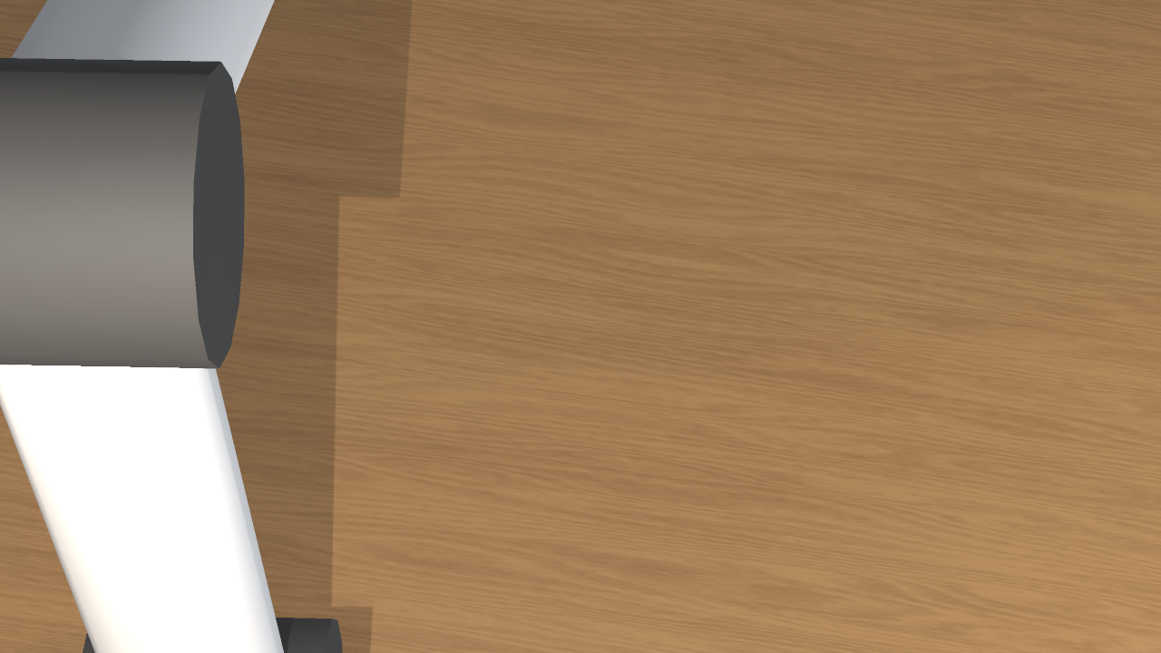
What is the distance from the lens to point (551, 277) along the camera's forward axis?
1332mm

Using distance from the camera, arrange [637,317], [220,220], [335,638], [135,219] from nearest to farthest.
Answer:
[135,219] → [220,220] → [335,638] → [637,317]

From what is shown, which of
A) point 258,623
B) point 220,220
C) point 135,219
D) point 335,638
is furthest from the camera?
point 335,638

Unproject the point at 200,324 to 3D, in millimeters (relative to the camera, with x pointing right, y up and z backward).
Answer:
(-116, 1, -747)

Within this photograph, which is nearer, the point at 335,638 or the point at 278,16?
the point at 335,638

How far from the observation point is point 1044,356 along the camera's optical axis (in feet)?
4.30

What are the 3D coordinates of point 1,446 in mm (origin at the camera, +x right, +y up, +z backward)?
(-307, -64, -1300)

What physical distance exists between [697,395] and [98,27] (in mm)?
554

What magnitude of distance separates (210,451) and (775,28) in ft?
1.99

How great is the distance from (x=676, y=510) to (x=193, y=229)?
587mm

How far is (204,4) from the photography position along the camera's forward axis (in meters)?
0.87

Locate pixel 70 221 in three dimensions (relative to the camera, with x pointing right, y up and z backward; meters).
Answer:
(-0.153, 0.031, -0.733)

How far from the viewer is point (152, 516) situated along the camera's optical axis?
0.87 m

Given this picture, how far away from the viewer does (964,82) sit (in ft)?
4.51

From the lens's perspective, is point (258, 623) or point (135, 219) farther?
point (258, 623)

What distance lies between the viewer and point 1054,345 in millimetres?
1314

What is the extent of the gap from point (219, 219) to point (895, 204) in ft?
2.10

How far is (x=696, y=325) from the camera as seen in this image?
1.32 m

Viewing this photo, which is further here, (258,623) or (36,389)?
(258,623)

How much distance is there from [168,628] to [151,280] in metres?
0.24

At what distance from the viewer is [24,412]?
0.82 meters

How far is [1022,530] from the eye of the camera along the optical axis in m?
1.27

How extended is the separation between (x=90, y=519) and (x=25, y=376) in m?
0.09
